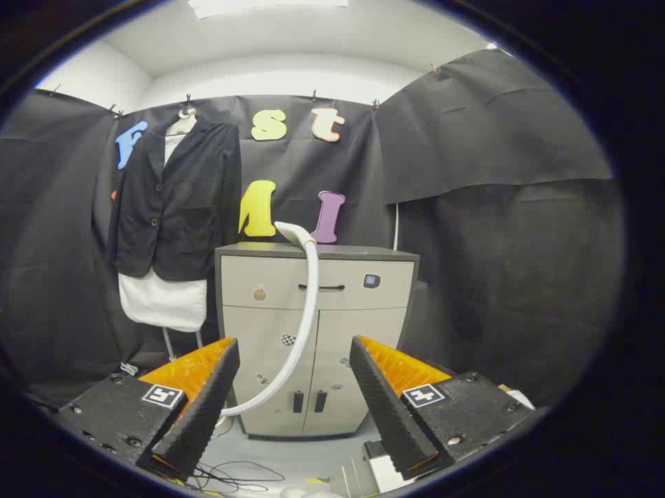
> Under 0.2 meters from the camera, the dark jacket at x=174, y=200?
No.
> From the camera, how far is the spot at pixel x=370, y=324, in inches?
23.2 inches.
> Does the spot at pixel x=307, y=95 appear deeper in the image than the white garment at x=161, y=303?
Yes.
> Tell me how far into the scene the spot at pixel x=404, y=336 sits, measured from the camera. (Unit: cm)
61.7 centimeters.
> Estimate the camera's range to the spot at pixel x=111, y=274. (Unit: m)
0.809 meters.
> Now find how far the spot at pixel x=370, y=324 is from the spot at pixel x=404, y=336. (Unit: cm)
13.6 centimeters.
